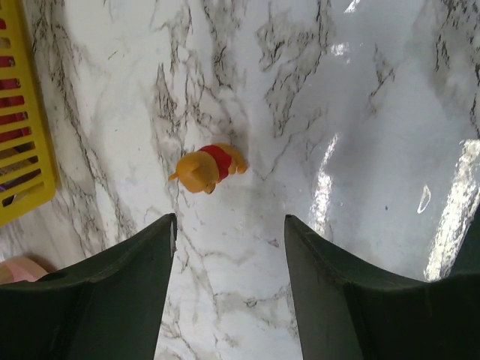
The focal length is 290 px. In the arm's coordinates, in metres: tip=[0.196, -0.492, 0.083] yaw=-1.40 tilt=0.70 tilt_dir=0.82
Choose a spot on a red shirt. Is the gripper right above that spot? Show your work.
Red shirt: pixel (222, 157)
Where the gripper would land: (274, 183)
Gap right in the picture: about -0.027 m
Gap up in the picture: about 0.020 m
Picture right, in the arm's axes = (cos(yaw), sin(yaw)) = (cos(-1.40), sin(-1.40)) = (0.170, -0.985)
Picture up, in the arm's axes = (-sin(yaw), cos(yaw)) = (0.985, 0.170)
Move = gap right * picture right + gap up * picture up = -0.027 * (0.170, -0.985) + 0.020 * (0.985, 0.170) = (0.015, 0.030) m
Goal = tip + move = (0.196, -0.492) + (0.015, 0.030) = (0.211, -0.462) m
Length of the move = sqrt(0.015^2 + 0.030^2) = 0.034 m
Lined up (within 0.02 m)? 0.034 >= 0.02, so no
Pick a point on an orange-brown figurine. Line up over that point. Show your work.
Orange-brown figurine: pixel (204, 168)
Where the gripper would land: (274, 183)
Gap right in the picture: about -0.028 m
Gap up in the picture: about 0.018 m
Picture right, in the arm's axes = (cos(yaw), sin(yaw)) = (cos(-1.40), sin(-1.40)) = (0.170, -0.985)
Picture up, in the arm's axes = (-sin(yaw), cos(yaw)) = (0.985, 0.170)
Move = gap right * picture right + gap up * picture up = -0.028 * (0.170, -0.985) + 0.018 * (0.985, 0.170) = (0.013, 0.031) m
Goal = tip + move = (0.196, -0.492) + (0.013, 0.031) = (0.209, -0.461) m
Length of the move = sqrt(0.013^2 + 0.031^2) = 0.034 m
Lined up before the move (within 0.02 m)? 0.034 >= 0.02, so no
